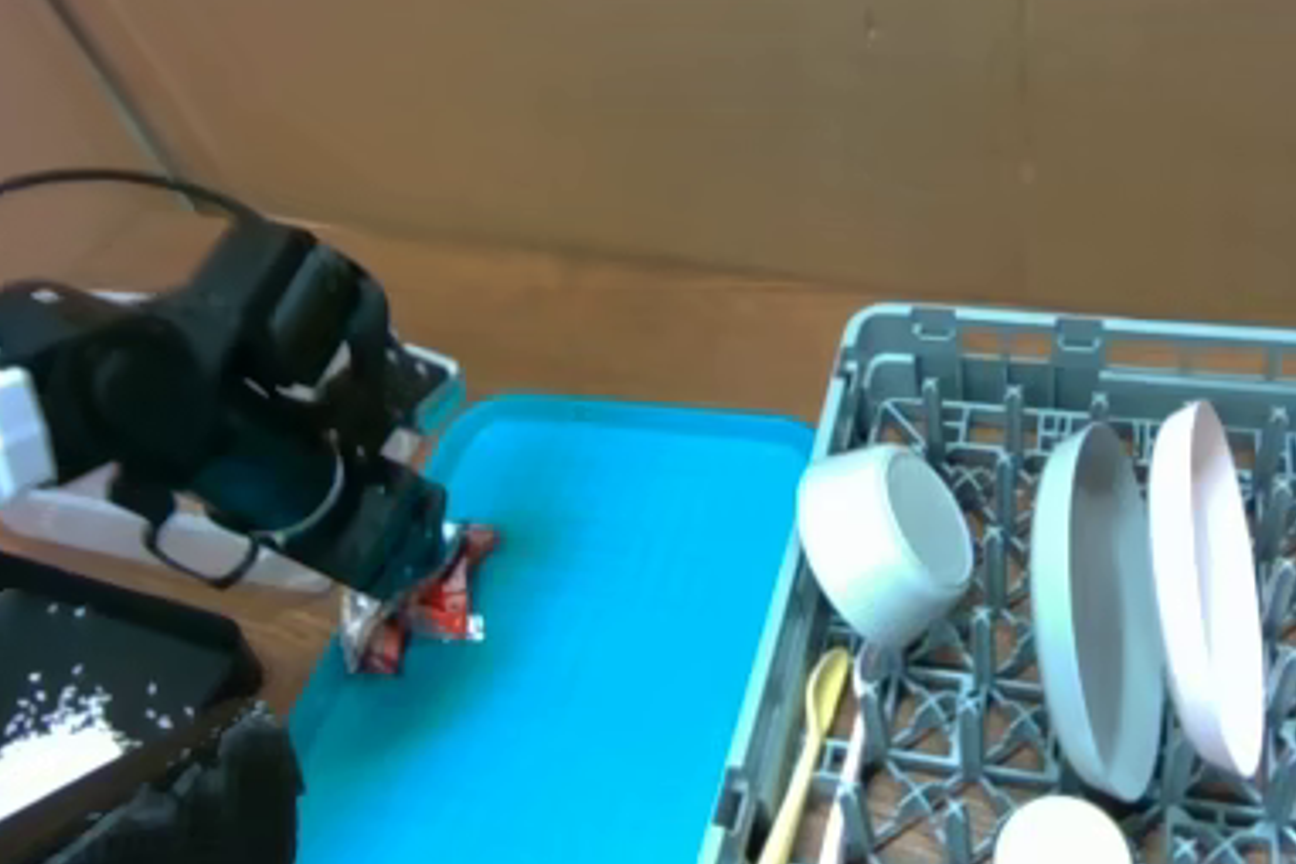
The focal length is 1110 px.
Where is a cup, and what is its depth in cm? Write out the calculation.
Pixel: (882, 532)
Edges: (843, 453), (928, 624)
Apparent span = √((928 - 843)² + (624 - 453)²) = 191 px
Physical span ≈ 10.3 cm
Depth = focal length × physical span / apparent span = 1110 × 10.3 / 191 = 59.9 cm
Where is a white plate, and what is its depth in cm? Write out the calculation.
Pixel: (1110, 634)
Edges: (1078, 438), (1110, 793)
Apparent span = √((1110 - 1078)² + (793 - 438)²) = 356 px
Physical span ≈ 16.5 cm
Depth = focal length × physical span / apparent span = 1110 × 16.5 / 356 = 51.4 cm
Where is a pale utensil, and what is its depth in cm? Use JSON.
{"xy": [824, 685], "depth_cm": 63.0}
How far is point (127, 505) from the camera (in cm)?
48.5
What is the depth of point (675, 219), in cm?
92.2
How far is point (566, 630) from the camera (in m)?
0.720
